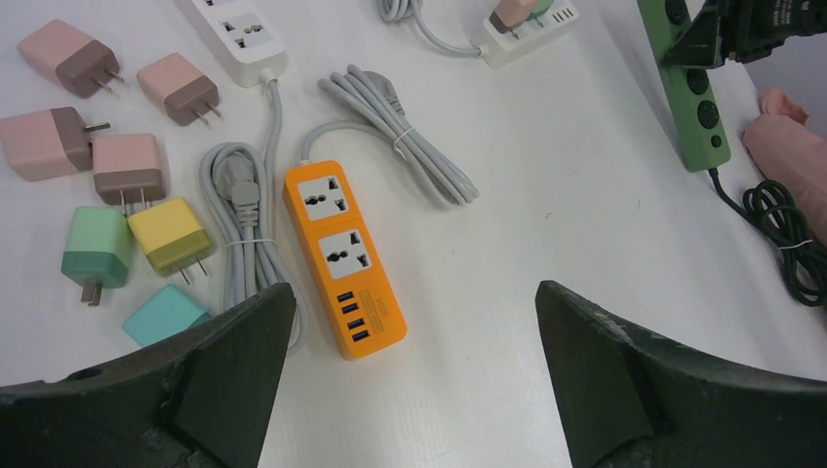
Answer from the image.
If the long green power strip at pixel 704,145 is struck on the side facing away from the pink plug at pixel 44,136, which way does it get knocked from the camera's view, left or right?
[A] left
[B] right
[A]
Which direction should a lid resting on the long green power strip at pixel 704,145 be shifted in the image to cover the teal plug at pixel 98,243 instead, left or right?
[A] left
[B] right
[A]
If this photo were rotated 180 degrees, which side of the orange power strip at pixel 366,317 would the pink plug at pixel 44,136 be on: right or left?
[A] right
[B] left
[A]
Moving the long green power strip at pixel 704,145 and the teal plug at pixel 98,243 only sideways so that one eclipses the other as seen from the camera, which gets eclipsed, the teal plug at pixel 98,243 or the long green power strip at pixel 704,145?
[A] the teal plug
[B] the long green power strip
[B]
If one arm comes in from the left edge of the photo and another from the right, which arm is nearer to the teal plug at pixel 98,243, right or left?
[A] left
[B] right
[A]
